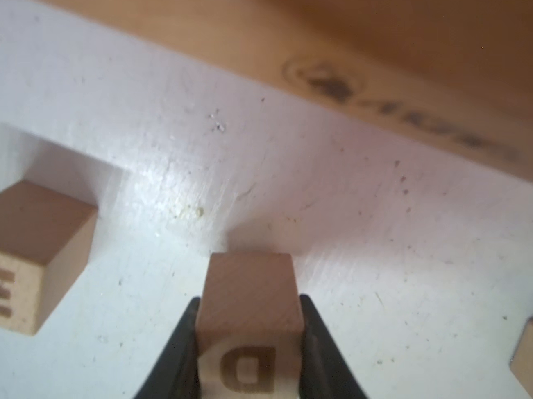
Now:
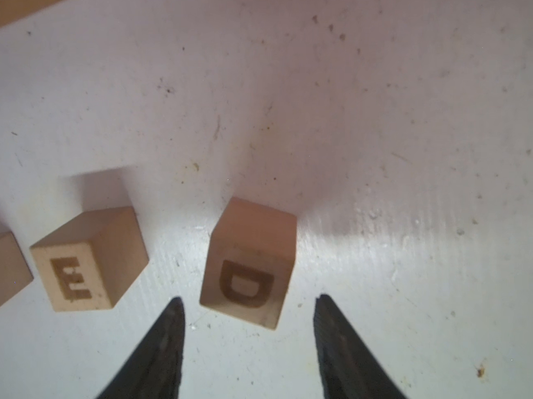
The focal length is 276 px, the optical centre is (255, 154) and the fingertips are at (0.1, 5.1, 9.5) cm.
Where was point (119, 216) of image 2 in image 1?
[83, 225]
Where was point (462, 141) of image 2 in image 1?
[425, 309]
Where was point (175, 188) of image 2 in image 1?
[163, 218]
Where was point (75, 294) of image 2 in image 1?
out of view
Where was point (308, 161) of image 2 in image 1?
[309, 264]
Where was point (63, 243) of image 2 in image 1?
[0, 250]
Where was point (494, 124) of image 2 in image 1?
[450, 309]
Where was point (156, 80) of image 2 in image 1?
[211, 108]
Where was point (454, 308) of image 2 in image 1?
out of view
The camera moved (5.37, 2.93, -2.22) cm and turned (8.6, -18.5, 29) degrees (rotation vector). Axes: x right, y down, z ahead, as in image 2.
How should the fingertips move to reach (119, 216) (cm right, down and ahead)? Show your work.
In image 1: (83, 225)
Lens distortion: small
Corrected for the turn = (83, 225) rotated by (-8.6, 18.5, -29) degrees = (239, 311)
Shift in x = 239 − 119 = 120 px
Pixels from centre = 239 − 255 = -16 px
Depth = (focal length × move right − pixels from centre × move ahead) / shift = (276 × 5.37 − (-16) × (-2.22)) / 120 = (1482.12 − 35.52) / 120 = 1446.6 / 120 = 12.1 cm
Right of the camera ≈ -5.9 cm
Down from the camera ≈ 2.5 cm
Offset = (right, down, depth) − fingertips = (-5.9, 2.5, 12.1) − (0.1, 5.1, 9.5) = (-6.0, -2.6, 2.6) cm
Between the fingers? no
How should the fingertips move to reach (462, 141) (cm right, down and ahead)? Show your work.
In image 1: (425, 309)
Lens distortion: small
Corrected for the turn = (425, 309) rotated by (-8.6, 18.5, -29) degrees = (722, 256)
Shift in x = 722 − 462 = 260 px
Pixels from centre = 722 − 255 = 467 px
Depth = (focal length × move right − pixels from centre × move ahead) / shift = (276 × 5.37 − 467 × (-2.22)) / 260 = (1482.12 − (-1036.74)) / 260 = 2518.86 / 260 = 9.7 cm
Right of the camera = (x − centre x) × depth / focal length = (462 − 255) × 9.7 / 276 = 7.3 cm
Down from the camera = (y − centre y) × depth / focal length = (141 − 154) × 9.7 / 276 = -0.5 cm
Offset = (right, down, depth) − fingertips = (7.3, -0.5, 9.7) − (0.1, 5.1, 9.5) = (7.2, -5.6, 0.2) cm
Between the fingers? no
